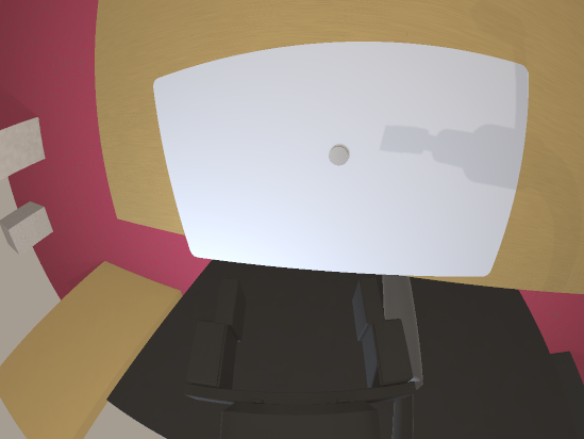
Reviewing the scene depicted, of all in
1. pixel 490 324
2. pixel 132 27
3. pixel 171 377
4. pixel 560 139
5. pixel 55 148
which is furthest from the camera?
pixel 55 148

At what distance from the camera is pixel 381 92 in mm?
233

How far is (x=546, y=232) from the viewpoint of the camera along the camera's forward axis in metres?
0.23

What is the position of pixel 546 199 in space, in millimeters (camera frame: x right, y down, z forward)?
(344, -28, 218)

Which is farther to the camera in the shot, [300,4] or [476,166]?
[476,166]

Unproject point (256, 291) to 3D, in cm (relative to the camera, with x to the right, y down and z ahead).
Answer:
(-11.2, 22.8, 77.8)

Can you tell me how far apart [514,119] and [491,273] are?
8.70 inches

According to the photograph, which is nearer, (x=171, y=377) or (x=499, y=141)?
(x=499, y=141)

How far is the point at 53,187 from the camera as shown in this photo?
155.5 centimetres

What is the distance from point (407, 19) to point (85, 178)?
196.8 cm

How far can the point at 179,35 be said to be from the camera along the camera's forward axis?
24.7cm

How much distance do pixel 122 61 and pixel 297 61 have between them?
0.28 meters

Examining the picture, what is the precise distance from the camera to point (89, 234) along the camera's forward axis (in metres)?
1.65

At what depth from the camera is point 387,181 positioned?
0.28 metres

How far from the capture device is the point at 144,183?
0.37 meters

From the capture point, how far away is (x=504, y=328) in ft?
1.93

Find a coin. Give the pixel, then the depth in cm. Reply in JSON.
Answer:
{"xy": [338, 156], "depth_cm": 27.6}

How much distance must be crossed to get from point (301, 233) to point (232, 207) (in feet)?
0.34
